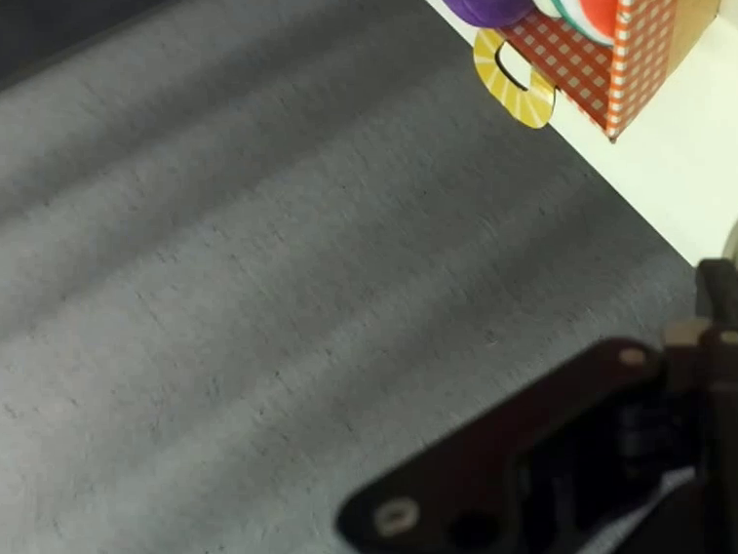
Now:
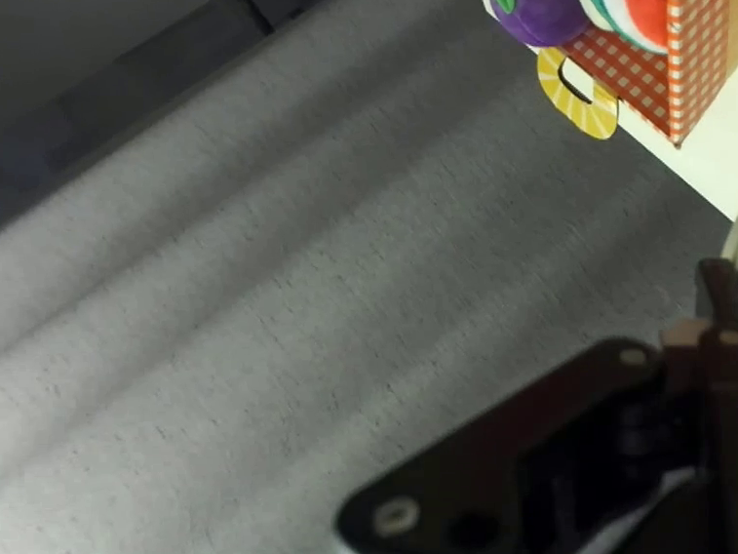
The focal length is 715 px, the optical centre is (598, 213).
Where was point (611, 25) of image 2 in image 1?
[558, 10]
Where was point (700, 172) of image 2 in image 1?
[625, 174]
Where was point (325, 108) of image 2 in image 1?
[231, 77]
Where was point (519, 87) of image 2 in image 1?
[442, 77]
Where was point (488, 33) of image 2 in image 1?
[414, 19]
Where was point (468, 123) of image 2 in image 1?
[386, 108]
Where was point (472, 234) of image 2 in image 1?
[381, 222]
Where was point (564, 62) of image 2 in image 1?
[502, 46]
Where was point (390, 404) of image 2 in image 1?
[277, 393]
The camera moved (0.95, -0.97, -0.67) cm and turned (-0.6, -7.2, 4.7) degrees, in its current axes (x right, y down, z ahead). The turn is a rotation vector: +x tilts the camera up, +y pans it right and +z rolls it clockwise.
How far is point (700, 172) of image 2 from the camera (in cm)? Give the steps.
Same point in image 1: (625, 174)
Lens distortion: small
Without the rotation = (625, 174) rotated by (0.6, 7.2, -4.7) degrees = (712, 160)
Parallax in x = 712 − 700 = 12 px
Pixels from centre = 712 − 598 = 114 px
Depth = (focal length × move right − pixels from centre × move ahead) / parallax = (715 × 0.95 − 114 × (-0.67)) / 12 = (679.25 − (-76.38)) / 12 = 755.63 / 12 = 63.0 cm
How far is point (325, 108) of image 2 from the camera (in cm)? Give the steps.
Same point in image 1: (231, 77)
Lens distortion: small
Without the rotation = (231, 77) rotated by (0.6, 7.2, -4.7) degrees = (328, 102)
Parallax in y = 102 − 108 = -6 px, too small to triangulate
Depth ≈ 130.2 cm
